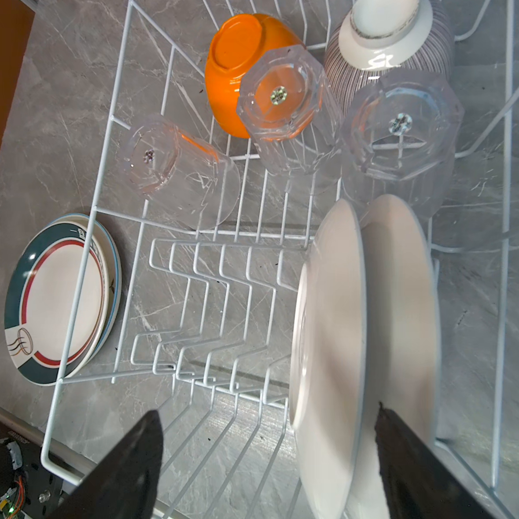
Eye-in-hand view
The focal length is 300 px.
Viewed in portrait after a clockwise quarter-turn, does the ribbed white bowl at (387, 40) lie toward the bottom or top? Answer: bottom
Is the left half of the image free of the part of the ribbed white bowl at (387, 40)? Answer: yes
